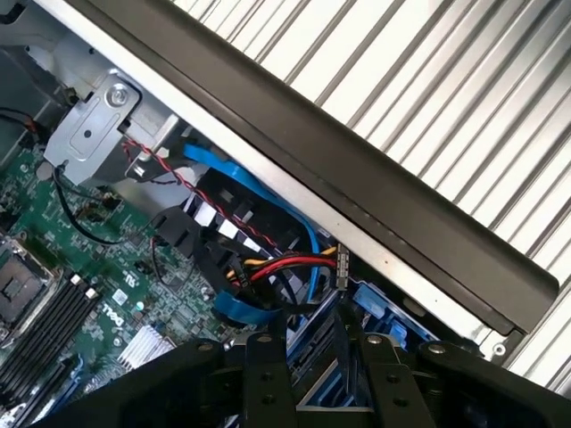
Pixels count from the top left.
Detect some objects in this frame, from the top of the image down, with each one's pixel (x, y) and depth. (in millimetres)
- silver metal bracket: [85, 140]; 270 mm
- blue flat cable: [229, 168]; 188 mm
- black cable: [64, 205]; 333 mm
- black memory slot: [62, 297]; 348 mm
- green motherboard: [133, 298]; 343 mm
- silver heat sink: [147, 344]; 328 mm
- black memory slot: [52, 348]; 347 mm
- black memory slot: [63, 370]; 341 mm

